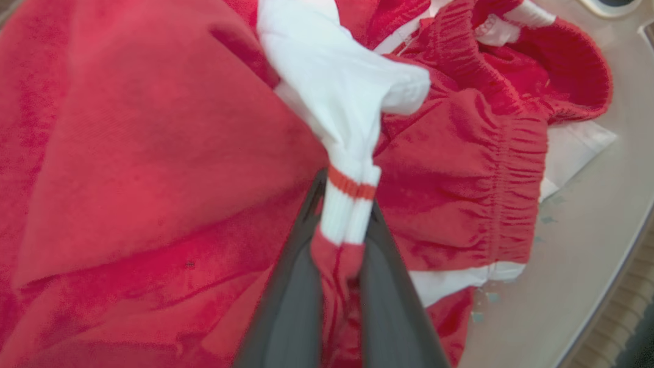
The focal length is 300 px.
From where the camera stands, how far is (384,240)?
0.248ft

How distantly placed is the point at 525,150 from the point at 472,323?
9.6cm

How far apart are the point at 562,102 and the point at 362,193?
0.134 meters

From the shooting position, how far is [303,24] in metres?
0.101

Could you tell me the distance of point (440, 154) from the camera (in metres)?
0.115

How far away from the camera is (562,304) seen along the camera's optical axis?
0.122 m

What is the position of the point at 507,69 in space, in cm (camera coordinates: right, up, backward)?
(9.9, 6.2, -15.3)

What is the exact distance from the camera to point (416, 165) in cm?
11.6

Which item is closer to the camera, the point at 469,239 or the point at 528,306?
the point at 469,239

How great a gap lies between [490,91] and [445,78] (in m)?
0.021

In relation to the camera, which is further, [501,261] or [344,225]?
[501,261]

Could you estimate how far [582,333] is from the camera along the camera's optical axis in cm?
10.9

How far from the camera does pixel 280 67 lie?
0.315ft

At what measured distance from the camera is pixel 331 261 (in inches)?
2.89

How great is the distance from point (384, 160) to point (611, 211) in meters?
0.108

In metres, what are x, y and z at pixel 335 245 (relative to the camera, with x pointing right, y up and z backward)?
(0.002, -0.015, -0.075)

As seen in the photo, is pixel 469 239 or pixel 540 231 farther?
pixel 540 231
